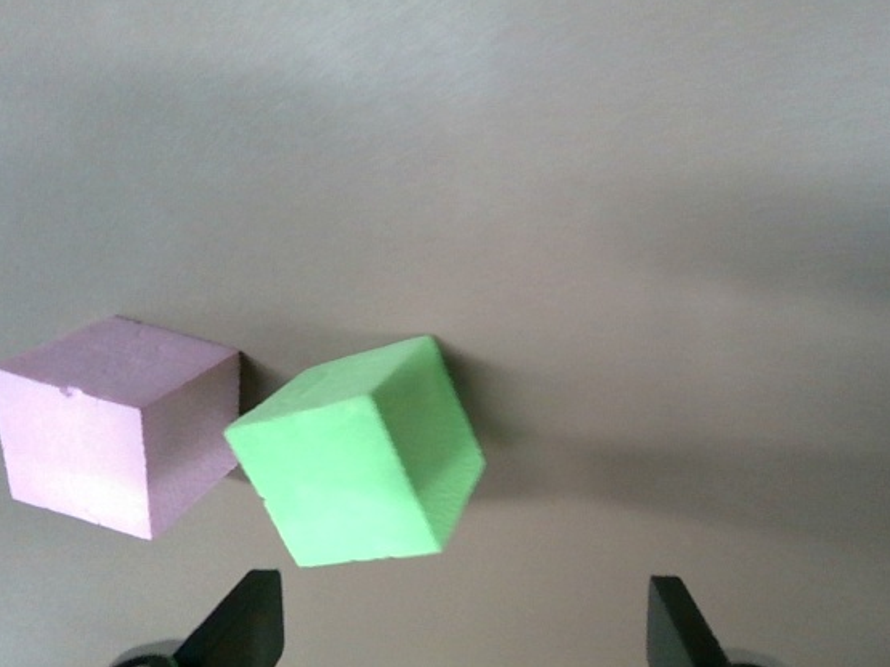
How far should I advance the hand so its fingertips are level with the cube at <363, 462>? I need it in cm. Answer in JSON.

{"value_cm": 4.0}

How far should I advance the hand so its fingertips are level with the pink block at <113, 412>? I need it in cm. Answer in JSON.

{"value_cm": 5.6}

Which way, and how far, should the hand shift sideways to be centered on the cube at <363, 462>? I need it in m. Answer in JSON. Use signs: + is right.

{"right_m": -0.036}

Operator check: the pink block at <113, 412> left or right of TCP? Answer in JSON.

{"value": "left"}

